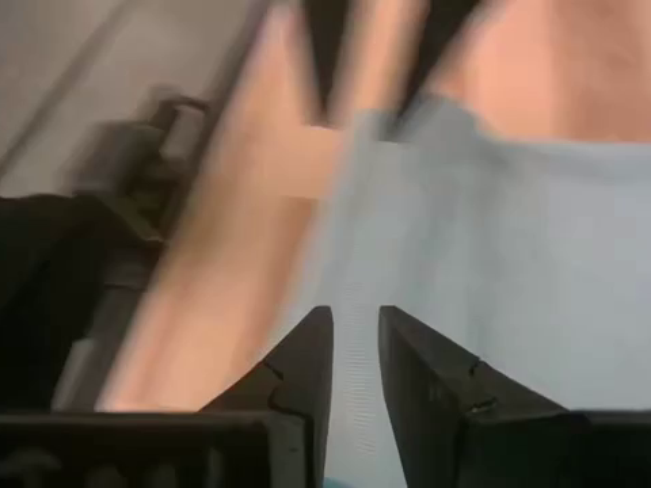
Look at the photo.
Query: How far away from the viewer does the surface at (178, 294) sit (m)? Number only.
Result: 0.209
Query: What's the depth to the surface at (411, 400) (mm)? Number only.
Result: 89
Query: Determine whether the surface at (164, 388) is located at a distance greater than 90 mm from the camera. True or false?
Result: True.
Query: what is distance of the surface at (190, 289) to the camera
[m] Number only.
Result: 0.209
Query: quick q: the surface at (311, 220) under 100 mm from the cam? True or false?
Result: False.
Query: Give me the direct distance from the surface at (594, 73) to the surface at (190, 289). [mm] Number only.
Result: 238
